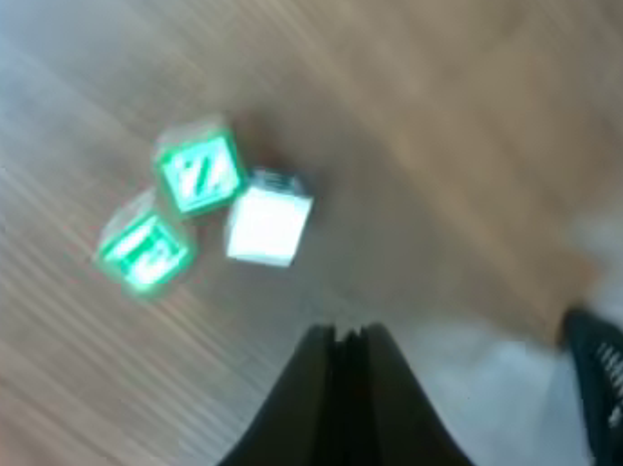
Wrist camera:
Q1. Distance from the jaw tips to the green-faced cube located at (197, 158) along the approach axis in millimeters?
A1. ~147 millimeters

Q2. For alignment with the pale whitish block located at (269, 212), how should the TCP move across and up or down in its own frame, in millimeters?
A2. 36 millimeters left, then 67 millimeters down

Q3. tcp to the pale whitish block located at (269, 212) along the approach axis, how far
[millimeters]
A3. ~149 millimeters

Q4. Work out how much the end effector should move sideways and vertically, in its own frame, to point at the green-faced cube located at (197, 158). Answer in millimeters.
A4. 64 millimeters left, then 39 millimeters down

